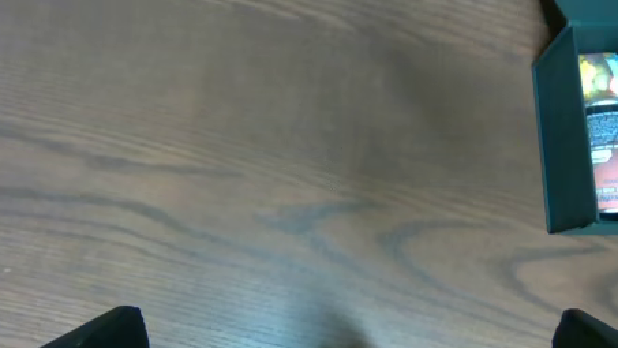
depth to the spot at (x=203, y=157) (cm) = 45.5
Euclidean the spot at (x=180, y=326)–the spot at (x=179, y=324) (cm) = 0.3
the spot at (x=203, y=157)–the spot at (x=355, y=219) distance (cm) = 16.4
